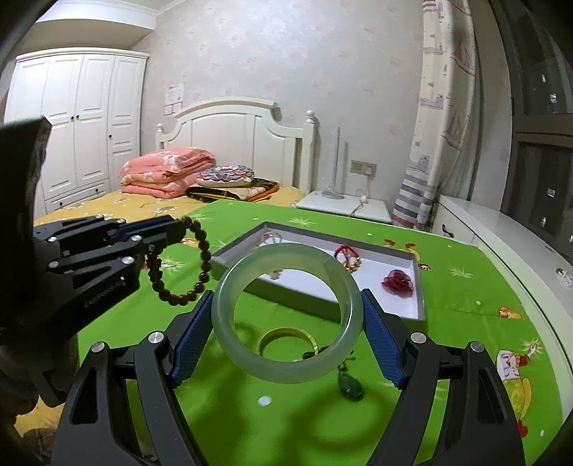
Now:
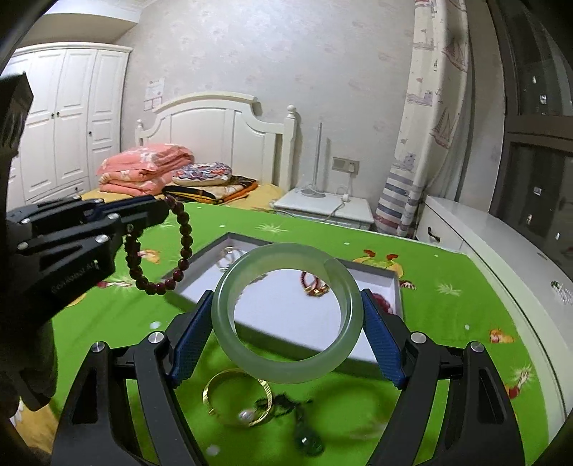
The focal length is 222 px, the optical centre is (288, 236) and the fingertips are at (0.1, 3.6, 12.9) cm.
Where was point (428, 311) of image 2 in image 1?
[443, 289]
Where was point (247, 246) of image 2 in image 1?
[284, 233]
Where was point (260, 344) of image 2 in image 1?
[301, 308]
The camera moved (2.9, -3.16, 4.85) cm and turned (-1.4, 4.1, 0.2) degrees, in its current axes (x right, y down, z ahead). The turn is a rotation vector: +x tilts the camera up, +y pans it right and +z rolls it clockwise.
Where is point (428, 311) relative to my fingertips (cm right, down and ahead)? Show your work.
Match in image 1: (443, 289)
Lens distortion: too large to triangulate
Estimated depth ≈ 26.6 cm
Right of the camera ≈ 20.8 cm
Down from the camera ≈ 11.1 cm
From the fingertips = (right, down, depth) − fingertips = (20.8, 11.1, 26.6) − (0.1, 3.6, 12.9) = (20.7, 7.5, 13.7) cm
Between the fingers? no
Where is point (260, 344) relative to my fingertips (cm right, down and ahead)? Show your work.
Match in image 1: (301, 308)
Lens distortion: too large to triangulate
Estimated depth ≈ 20.8 cm
Right of the camera ≈ -2.9 cm
Down from the camera ≈ 11.0 cm
From the fingertips = (right, down, depth) − fingertips = (-2.9, 11.0, 20.8) − (0.1, 3.6, 12.9) = (-3.0, 7.4, 7.9) cm
Between the fingers? no
